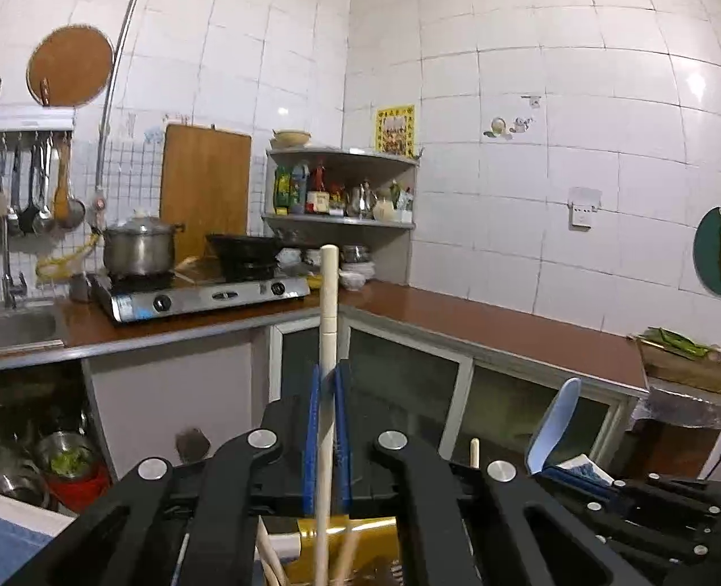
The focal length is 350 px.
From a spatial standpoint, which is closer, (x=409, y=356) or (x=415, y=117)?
(x=409, y=356)

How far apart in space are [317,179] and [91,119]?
103.9cm

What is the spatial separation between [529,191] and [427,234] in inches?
21.78

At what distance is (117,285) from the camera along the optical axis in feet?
2.81

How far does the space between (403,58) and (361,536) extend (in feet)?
6.75

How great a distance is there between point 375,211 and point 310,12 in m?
1.30

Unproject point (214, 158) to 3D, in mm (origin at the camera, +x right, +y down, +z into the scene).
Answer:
(-626, -590, 1358)

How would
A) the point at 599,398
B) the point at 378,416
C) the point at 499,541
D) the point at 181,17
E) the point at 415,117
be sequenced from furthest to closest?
the point at 415,117
the point at 181,17
the point at 599,398
the point at 378,416
the point at 499,541

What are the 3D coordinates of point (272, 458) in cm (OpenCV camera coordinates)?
(-2.0, 3.9, 7.3)

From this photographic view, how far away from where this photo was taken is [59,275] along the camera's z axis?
91.8 cm

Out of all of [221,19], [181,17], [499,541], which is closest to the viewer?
[499,541]

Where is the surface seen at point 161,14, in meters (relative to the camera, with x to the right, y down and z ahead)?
(-0.814, -1.204, 0.962)

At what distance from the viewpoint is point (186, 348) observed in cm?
93.1

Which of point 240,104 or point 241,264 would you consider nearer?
point 241,264

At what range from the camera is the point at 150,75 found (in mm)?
1039

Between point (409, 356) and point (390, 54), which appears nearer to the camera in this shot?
point (409, 356)

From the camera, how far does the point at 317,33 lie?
163.8 cm

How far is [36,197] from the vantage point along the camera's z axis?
77.1 centimetres

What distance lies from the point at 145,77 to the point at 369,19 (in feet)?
4.67

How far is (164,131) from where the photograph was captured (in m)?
1.16

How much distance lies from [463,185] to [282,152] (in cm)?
86.3

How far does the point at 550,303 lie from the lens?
1356 millimetres

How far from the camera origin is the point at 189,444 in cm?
98.9
